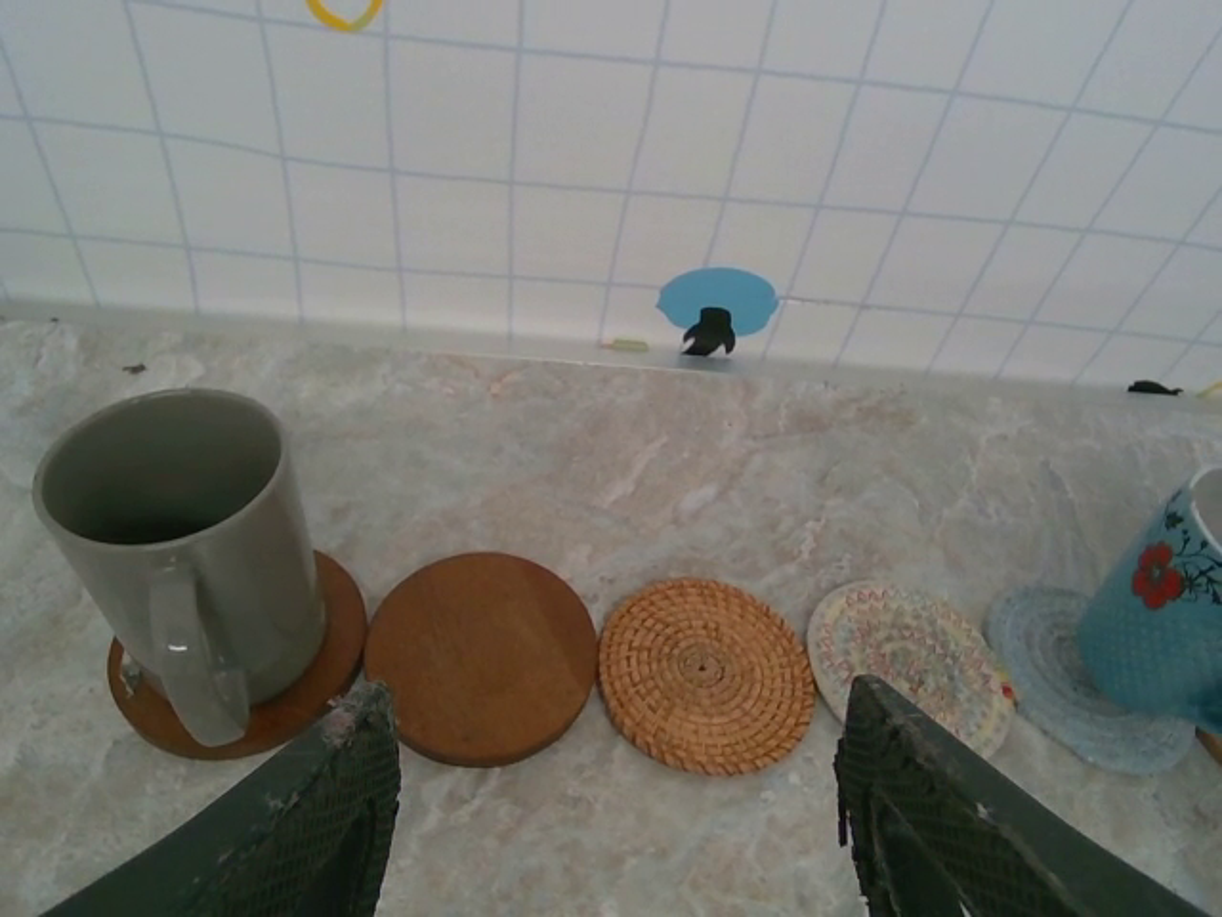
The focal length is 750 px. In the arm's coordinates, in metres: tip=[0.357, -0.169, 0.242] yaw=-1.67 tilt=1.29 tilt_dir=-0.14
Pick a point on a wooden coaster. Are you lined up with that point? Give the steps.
Wooden coaster: pixel (482, 654)
Spot straight below the gripper: below the image
Offset right in the image ≈ -0.031 m
Offset up in the image ≈ 0.145 m
Image right, in the arm's axes = (cos(yaw), sin(yaw)) = (cos(-1.67), sin(-1.67)) = (-0.099, -0.995)
Image up, in the arm's axes = (-sin(yaw), cos(yaw)) = (0.995, -0.099)
Move = offset right · image right + offset up · image up = -0.031 · (-0.099, -0.995) + 0.145 · (0.995, -0.099) = (0.147, 0.016) m
New position = tip + move = (0.357, -0.169) + (0.147, 0.016) = (0.504, -0.153) m
Length of the move = √(0.147² + 0.016²) = 0.148 m
Lined up (within 0.02 m)? 0.148 ≥ 0.02, so no
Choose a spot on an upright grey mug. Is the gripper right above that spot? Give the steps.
Upright grey mug: pixel (182, 516)
Spot straight below the gripper: below the image
Offset right in the image ≈ -0.162 m
Offset up in the image ≈ 0.165 m
Image right, in the arm's axes = (cos(yaw), sin(yaw)) = (cos(-1.67), sin(-1.67)) = (-0.099, -0.995)
Image up, in the arm's axes = (-sin(yaw), cos(yaw)) = (0.995, -0.099)
Move = offset right · image right + offset up · image up = -0.162 · (-0.099, -0.995) + 0.165 · (0.995, -0.099) = (0.180, 0.145) m
New position = tip + move = (0.357, -0.169) + (0.180, 0.145) = (0.537, -0.024) m
Length of the move = √(0.180² + 0.145²) = 0.231 m
Lined up (within 0.02 m)? 0.231 ≥ 0.02, so no
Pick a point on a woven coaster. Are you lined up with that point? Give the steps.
Woven coaster: pixel (707, 673)
Spot straight below the gripper: below the image
Offset right in the image ≈ 0.078 m
Offset up in the image ≈ 0.145 m
Image right, in the arm's axes = (cos(yaw), sin(yaw)) = (cos(-1.67), sin(-1.67)) = (-0.099, -0.995)
Image up, in the arm's axes = (-sin(yaw), cos(yaw)) = (0.995, -0.099)
Move = offset right · image right + offset up · image up = 0.078 · (-0.099, -0.995) + 0.145 · (0.995, -0.099) = (0.137, -0.092) m
New position = tip + move = (0.357, -0.169) + (0.137, -0.092) = (0.494, -0.261) m
Length of the move = √(0.137² + (-0.092)²) = 0.165 m
Lined up (within 0.02 m)? 0.165 ≥ 0.02, so no
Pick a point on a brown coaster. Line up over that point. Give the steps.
Brown coaster: pixel (340, 646)
Spot straight below the gripper: below the image
Offset right in the image ≈ -0.097 m
Offset up in the image ≈ 0.143 m
Image right, in the arm's axes = (cos(yaw), sin(yaw)) = (cos(-1.67), sin(-1.67)) = (-0.099, -0.995)
Image up, in the arm's axes = (-sin(yaw), cos(yaw)) = (0.995, -0.099)
Move = offset right · image right + offset up · image up = -0.097 · (-0.099, -0.995) + 0.143 · (0.995, -0.099) = (0.152, 0.082) m
New position = tip + move = (0.357, -0.169) + (0.152, 0.082) = (0.509, -0.087) m
Length of the move = √(0.152² + 0.082²) = 0.173 m
Lined up to begin with (within 0.02 m)? 0.173 ≥ 0.02, so no
